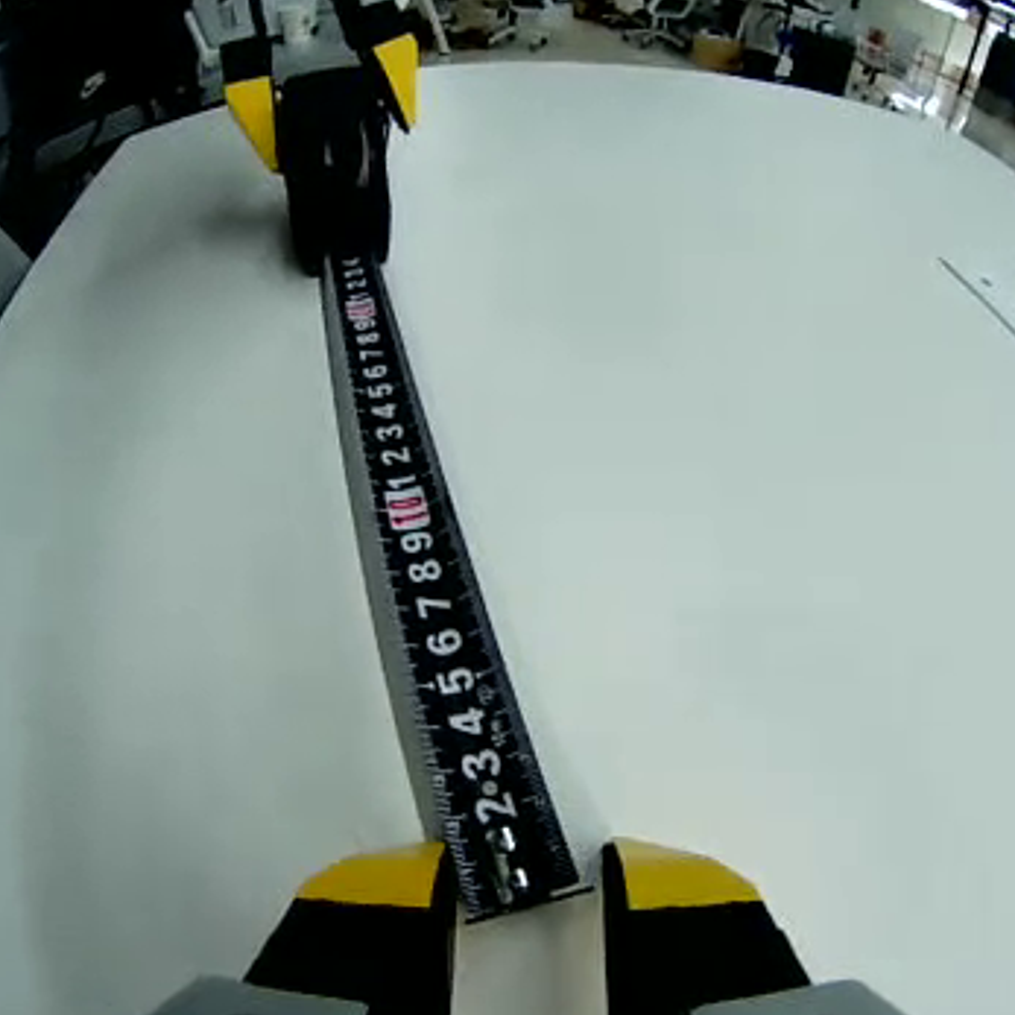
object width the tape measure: 2.5 centimeters
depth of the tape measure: 12.8 centimeters
